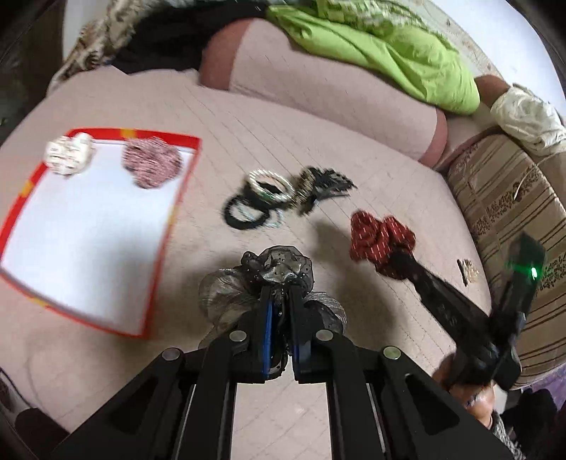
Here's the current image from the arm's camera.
i need the depth for the small gold hair clip @ column 467, row 271
I need it in cm. Digits only.
Answer: 36.7
More than 26 centimeters between the camera and the grey-black sheer scrunchie @ column 269, row 280? (yes/no)
Answer: No
Give the range difference of the bolster @ column 318, row 81 relative to the plaid scrunchie @ column 152, row 163. I need it in cm. Digits only.
Answer: 22.2
Is the spot at pixel column 157, row 253 or is the spot at pixel column 326, row 380 the farther one from the camera?
Answer: spot at pixel column 157, row 253
what is distance of the spot at pixel column 173, row 318 to the camera
I need it in cm. Digits only.
Answer: 17.7
For this image, is the spot at pixel column 401, row 198 less than 20 centimeters away from the camera? (yes/no)
Answer: No
